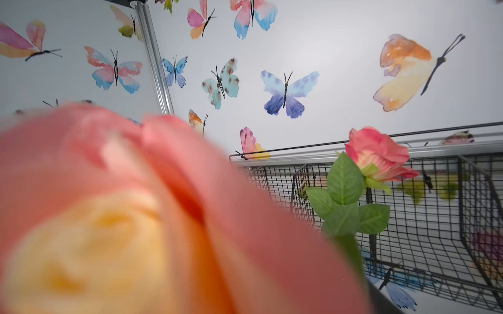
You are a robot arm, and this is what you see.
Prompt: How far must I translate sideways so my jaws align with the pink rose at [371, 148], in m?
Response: That's 0.134 meters to the right.

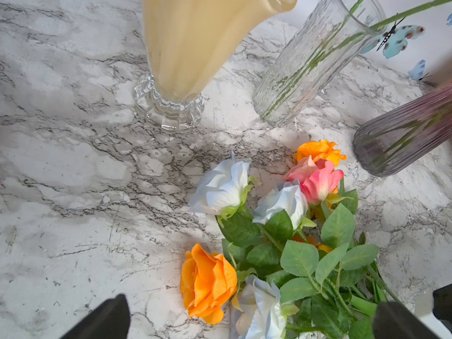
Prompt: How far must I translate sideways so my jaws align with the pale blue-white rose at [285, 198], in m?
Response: That's 0.039 meters to the right.

